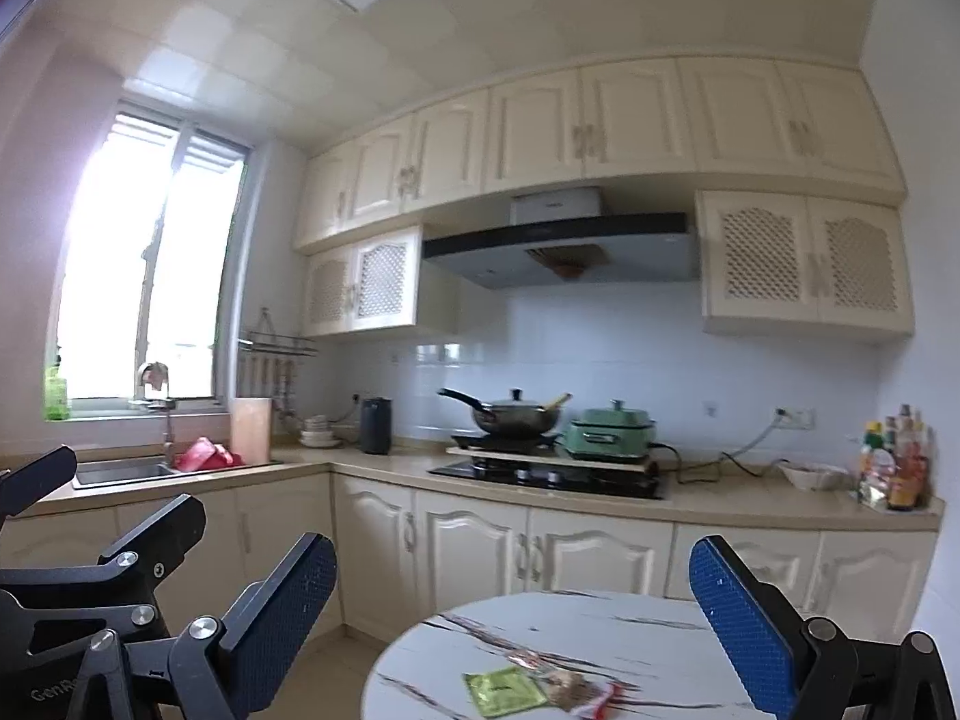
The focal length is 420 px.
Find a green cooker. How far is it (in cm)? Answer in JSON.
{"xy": [607, 435], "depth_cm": 112.1}
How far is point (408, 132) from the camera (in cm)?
146.6
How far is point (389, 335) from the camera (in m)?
1.815
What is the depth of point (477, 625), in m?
0.577
